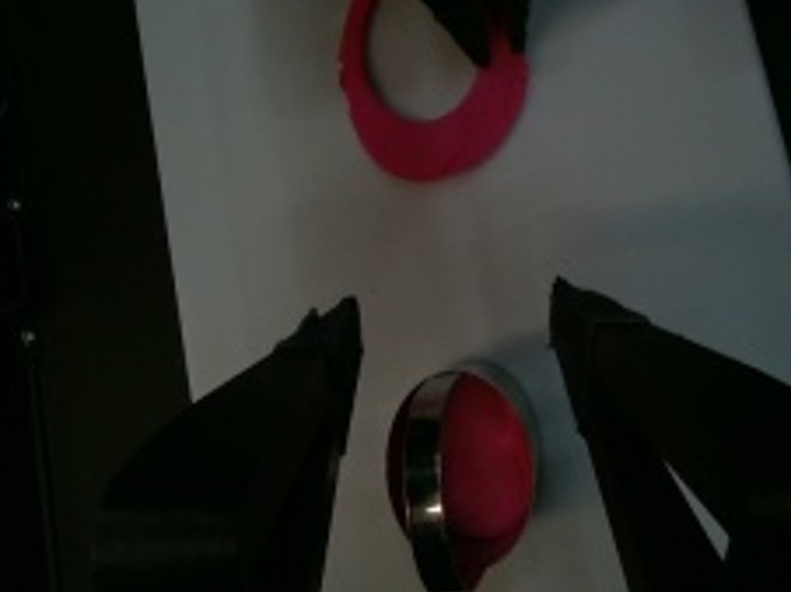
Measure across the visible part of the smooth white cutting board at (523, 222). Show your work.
Physical size ≈ 25.2 cm
Opposite edges: (184, 311), (783, 154)
Size in pixels = √((783 − 184)² + (311 − 154)²) = 619 px
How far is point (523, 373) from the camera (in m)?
0.208
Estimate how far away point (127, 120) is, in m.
0.280
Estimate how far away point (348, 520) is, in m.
0.228
